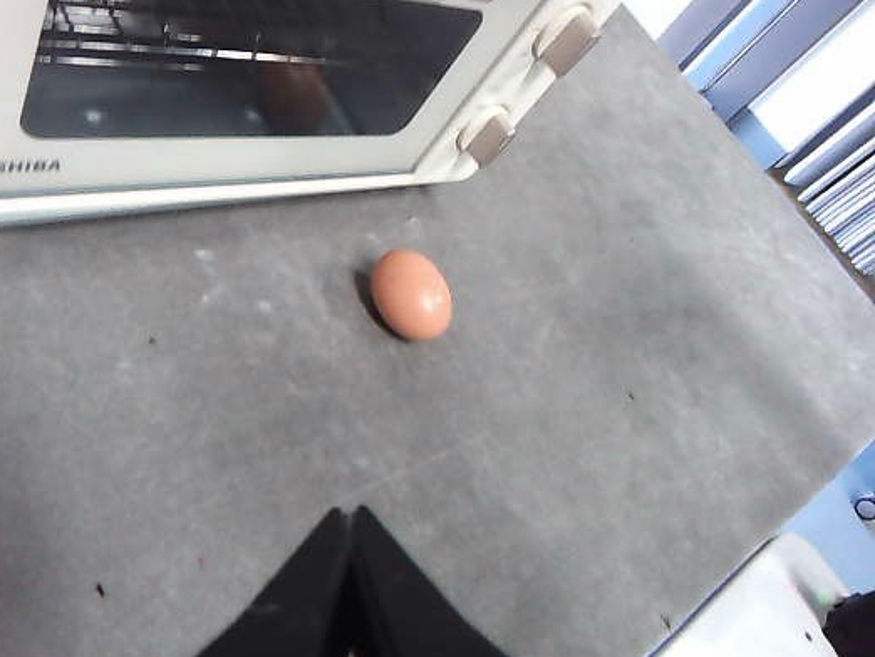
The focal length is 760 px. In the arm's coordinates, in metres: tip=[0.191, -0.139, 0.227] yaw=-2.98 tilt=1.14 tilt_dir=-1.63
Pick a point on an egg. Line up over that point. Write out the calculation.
Egg: at (409, 294)
Spot straight below the gripper: below the picture
Offset right in the picture: about 0.119 m
Offset up in the picture: about 0.263 m
Picture right, in the arm's axes = (cos(yaw), sin(yaw)) = (cos(-2.98), sin(-2.98)) = (-0.987, -0.161)
Picture up, in the arm's axes = (-sin(yaw), cos(yaw)) = (0.161, -0.987)
Move = offset right * picture right + offset up * picture up = 0.119 * (-0.987, -0.161) + 0.263 * (0.161, -0.987) = (-0.075, -0.279) m
Target = tip + move = (0.191, -0.139) + (-0.075, -0.279) = (0.116, -0.418) m
Distance to move = sqrt((-0.075)^2 + (-0.279)^2) = 0.289 m
Already lined up (within 0.02 m)? 0.289 >= 0.02, so no
